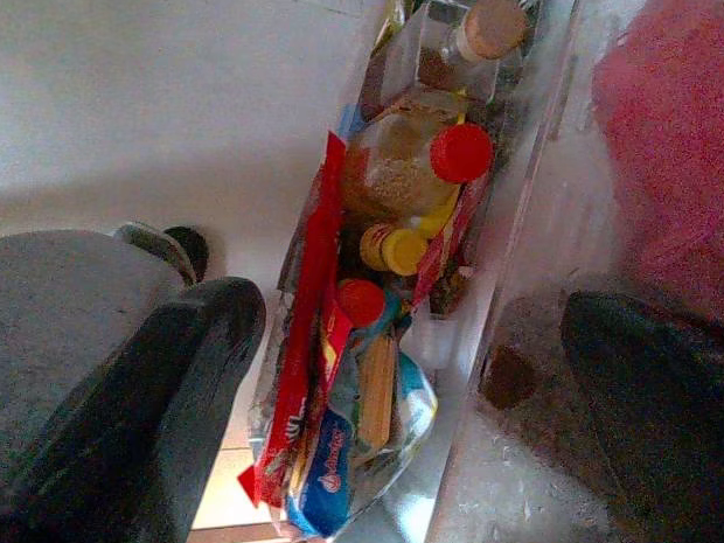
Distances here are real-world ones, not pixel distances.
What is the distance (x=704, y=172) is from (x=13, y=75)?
2.103 feet

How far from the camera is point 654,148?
0.092 m

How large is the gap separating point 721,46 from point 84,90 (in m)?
0.613

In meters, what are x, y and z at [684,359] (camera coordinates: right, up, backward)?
(0.046, -0.012, -0.067)

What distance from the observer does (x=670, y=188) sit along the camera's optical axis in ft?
0.296

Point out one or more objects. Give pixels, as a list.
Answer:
- red-capped bottle (460,152)
- tan lid (494,27)
- door bin (506,224)

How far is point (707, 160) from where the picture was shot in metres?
0.084

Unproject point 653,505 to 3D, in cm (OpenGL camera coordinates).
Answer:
(4.4, -3.5, -7.2)

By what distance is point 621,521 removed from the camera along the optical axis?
0.091 metres

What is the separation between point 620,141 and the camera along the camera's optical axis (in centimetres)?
9.9

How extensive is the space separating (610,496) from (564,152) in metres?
0.076

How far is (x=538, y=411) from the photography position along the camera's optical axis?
105 millimetres

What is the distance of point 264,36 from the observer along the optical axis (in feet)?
1.892

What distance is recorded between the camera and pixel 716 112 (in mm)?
82

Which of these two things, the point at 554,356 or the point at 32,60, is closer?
the point at 554,356

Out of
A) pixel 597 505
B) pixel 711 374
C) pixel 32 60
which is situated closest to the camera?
pixel 711 374

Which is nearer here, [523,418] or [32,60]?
[523,418]
